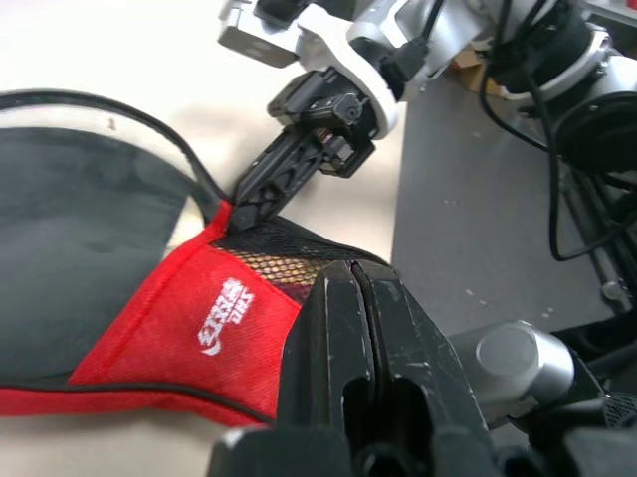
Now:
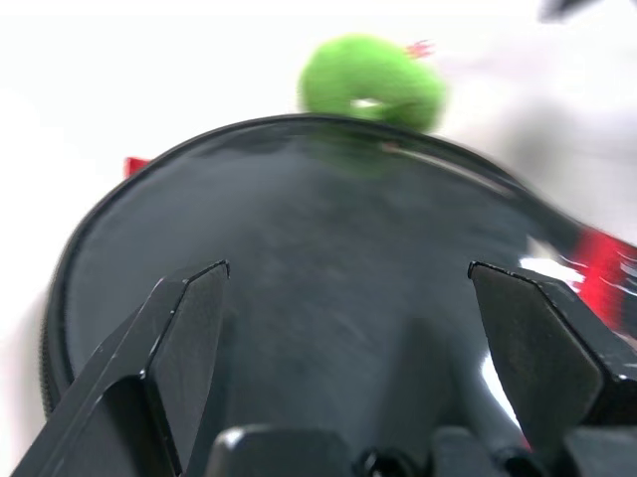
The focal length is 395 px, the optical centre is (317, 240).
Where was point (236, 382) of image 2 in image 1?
out of view
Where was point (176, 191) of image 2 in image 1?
out of view
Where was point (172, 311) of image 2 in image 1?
on the gripper
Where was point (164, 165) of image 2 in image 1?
out of view
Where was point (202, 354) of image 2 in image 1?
on the gripper
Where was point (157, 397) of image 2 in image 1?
on the gripper
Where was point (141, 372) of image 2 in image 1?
on the gripper
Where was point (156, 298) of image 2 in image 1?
on the gripper
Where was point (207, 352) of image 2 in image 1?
on the gripper
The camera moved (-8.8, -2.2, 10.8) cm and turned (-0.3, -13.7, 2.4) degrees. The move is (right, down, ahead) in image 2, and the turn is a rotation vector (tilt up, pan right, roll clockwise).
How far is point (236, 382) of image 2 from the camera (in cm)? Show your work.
In image 1: out of view, so can't triangulate
Estimated depth ≈ 10.2 cm
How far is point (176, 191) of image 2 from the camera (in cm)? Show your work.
In image 1: out of view, so can't triangulate
Estimated depth ≈ 15.2 cm
